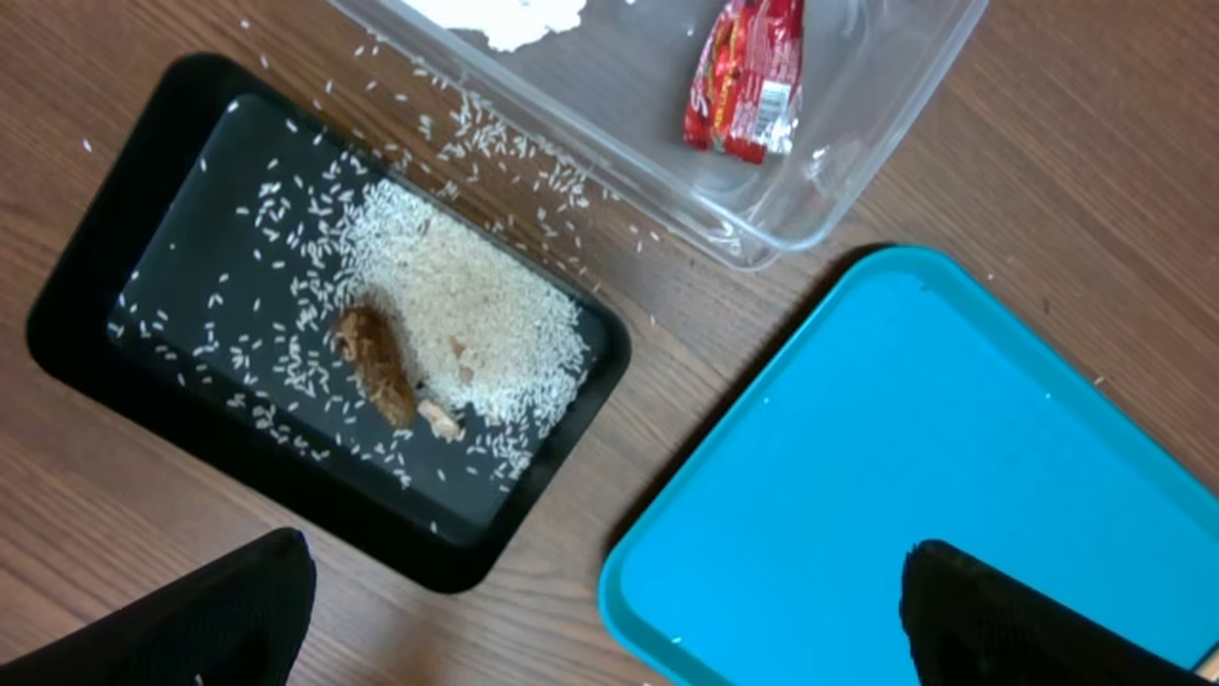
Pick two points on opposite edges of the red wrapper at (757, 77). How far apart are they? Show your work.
True size ≈ 5.4 cm
Edges: (699, 67), (798, 85)
Size in pixels = √((798 - 699)² + (85 - 67)²) = 101 px
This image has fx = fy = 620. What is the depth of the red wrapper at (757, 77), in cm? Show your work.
Distance = focal length · true size / size in pixels = 620 · 5.4 / 101 = 33.1 cm
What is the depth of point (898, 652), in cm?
40.9
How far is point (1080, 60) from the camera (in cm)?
35.9
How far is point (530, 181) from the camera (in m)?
0.350
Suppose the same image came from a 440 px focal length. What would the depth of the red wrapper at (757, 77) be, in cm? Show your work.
Distance = focal length · true size / size in pixels = 440 · 5.4 / 101 = 23.5 cm
